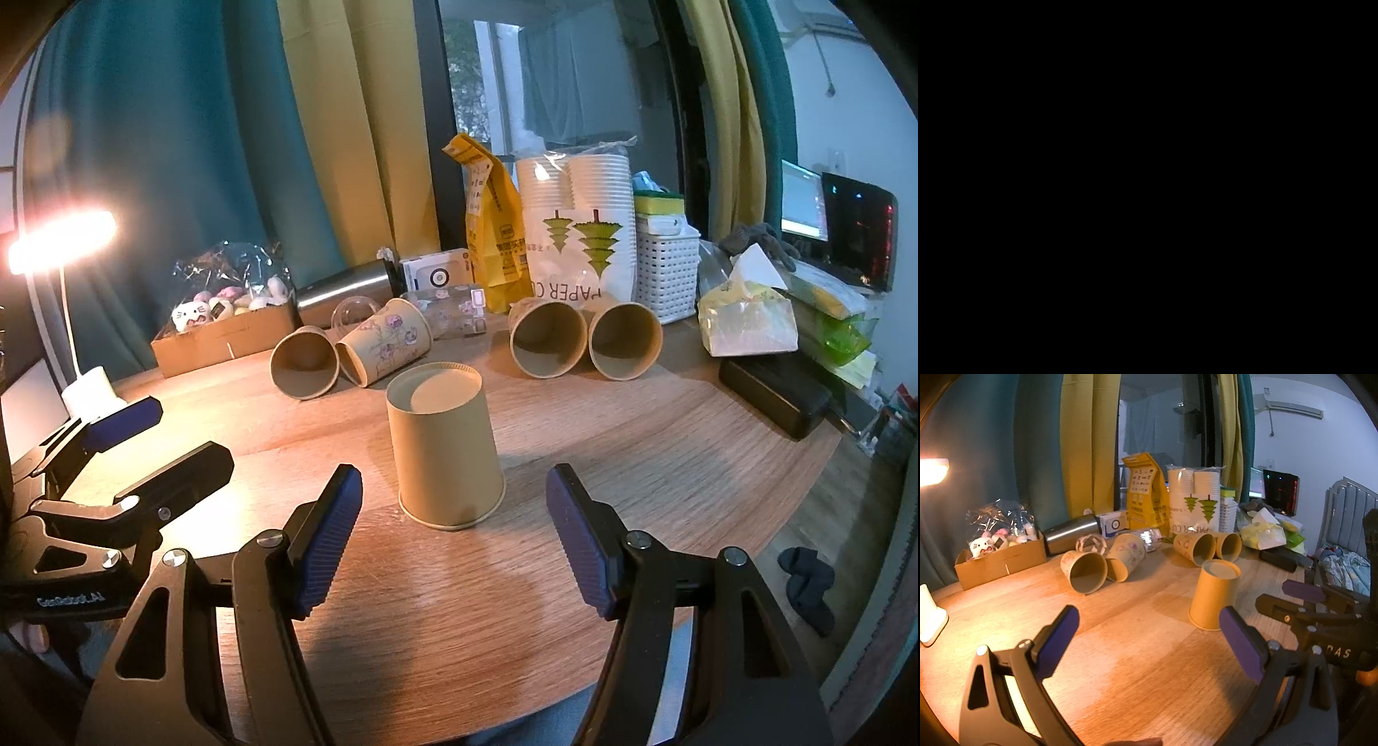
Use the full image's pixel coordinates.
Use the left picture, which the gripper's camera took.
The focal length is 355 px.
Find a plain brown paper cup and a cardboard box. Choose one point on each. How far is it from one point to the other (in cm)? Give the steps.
Plain brown paper cup: pixel (445, 451), depth ≈ 17.3 cm
Cardboard box: pixel (224, 336), depth ≈ 45.1 cm
Difference across the image ≈ 35.5 cm
Depth difference = 45.1 - 17.3 = 27.8 cm
Distance = sqrt(difference across the image^2 + depth difference^2) = sqrt(35.5^2 + 27.8^2) = 45.1 cm
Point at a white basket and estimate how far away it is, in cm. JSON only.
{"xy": [669, 270], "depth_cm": 34.8}
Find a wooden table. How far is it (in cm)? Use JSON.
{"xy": [661, 459], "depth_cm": 20.8}
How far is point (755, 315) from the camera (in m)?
0.213
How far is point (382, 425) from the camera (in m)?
0.292
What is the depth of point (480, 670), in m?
0.116
